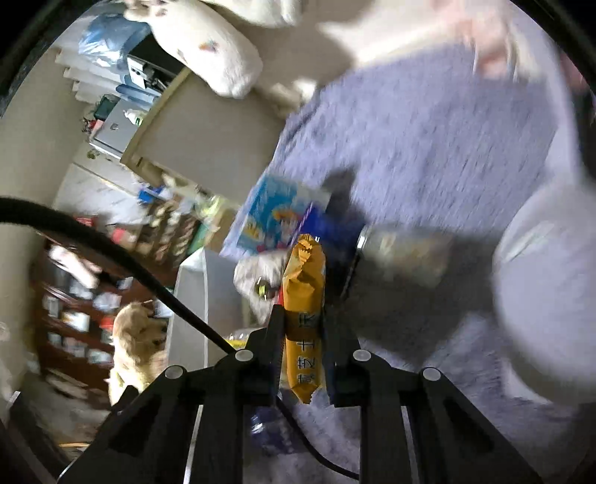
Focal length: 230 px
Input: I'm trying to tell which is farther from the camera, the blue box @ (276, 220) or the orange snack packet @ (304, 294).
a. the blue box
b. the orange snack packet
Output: a
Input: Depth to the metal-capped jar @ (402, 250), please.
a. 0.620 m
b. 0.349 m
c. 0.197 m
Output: c
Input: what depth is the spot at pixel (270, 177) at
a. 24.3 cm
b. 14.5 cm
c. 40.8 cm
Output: a
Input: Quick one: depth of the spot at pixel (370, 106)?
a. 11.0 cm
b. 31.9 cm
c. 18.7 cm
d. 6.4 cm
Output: b
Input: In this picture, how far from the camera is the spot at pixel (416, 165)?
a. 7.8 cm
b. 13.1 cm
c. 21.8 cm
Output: c
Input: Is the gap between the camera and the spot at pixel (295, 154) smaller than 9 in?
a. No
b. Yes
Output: a
